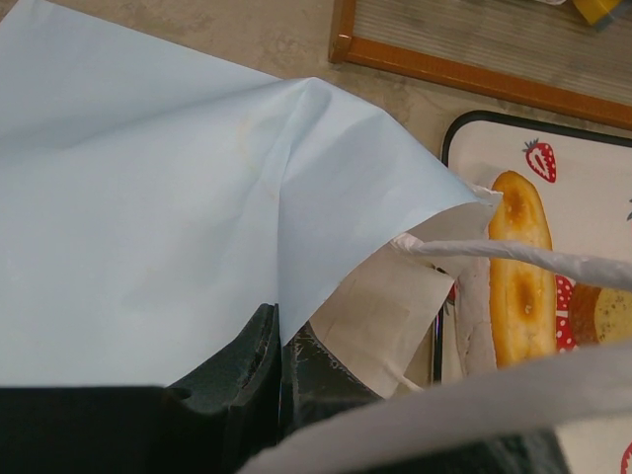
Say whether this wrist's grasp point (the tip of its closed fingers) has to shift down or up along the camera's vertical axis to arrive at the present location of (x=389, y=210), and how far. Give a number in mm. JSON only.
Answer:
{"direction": "up", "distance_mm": 34}

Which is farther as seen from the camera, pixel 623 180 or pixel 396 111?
pixel 623 180

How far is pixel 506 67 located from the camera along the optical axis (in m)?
0.413

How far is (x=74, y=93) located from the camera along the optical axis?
272 millimetres

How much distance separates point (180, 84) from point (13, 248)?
146 mm

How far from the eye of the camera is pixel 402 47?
392 mm

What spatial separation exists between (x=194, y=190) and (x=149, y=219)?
0.102 feet

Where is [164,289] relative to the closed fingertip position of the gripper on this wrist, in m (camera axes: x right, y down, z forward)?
(-0.075, 0.004, 0.090)

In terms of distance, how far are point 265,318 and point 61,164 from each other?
8.04 inches

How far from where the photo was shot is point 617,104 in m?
0.418

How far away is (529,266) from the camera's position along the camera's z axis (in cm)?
32.6

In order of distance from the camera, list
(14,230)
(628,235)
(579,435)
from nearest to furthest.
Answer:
(14,230), (579,435), (628,235)

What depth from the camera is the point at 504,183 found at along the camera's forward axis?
343 mm

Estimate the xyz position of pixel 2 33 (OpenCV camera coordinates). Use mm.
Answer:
(-217, -141, 286)

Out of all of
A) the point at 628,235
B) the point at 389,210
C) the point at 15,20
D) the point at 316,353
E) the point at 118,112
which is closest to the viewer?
the point at 316,353

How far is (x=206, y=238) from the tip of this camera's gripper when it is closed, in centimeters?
11.1

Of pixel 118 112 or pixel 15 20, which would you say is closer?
pixel 118 112

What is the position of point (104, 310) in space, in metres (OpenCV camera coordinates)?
(-0.119, 0.041, 0.234)

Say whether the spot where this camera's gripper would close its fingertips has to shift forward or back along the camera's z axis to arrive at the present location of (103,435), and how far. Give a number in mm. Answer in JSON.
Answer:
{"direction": "back", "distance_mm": 118}

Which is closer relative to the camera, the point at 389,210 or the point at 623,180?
the point at 389,210

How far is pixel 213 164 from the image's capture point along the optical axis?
246 mm

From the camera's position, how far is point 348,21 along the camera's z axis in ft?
1.135

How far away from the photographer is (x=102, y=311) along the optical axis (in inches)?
9.19

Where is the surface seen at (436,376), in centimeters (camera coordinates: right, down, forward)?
(9.5, 11.0, 33.4)

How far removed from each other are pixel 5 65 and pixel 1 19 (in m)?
0.077

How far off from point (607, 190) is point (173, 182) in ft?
1.301

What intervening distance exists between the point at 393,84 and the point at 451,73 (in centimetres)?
5.1
